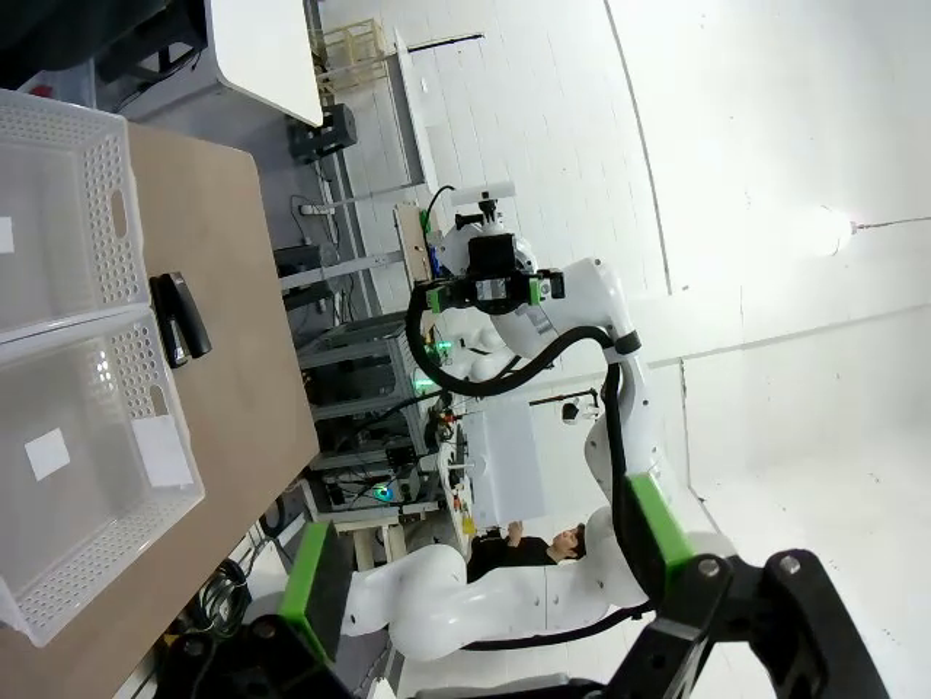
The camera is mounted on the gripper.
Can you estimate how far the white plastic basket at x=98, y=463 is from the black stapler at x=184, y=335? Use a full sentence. As the crow flies, the black stapler at x=184, y=335 to the white plastic basket at x=98, y=463 is 208 mm.
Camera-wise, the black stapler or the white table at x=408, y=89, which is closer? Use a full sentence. Weighing the black stapler against the white table at x=408, y=89 for camera distance, the nearer is the black stapler.
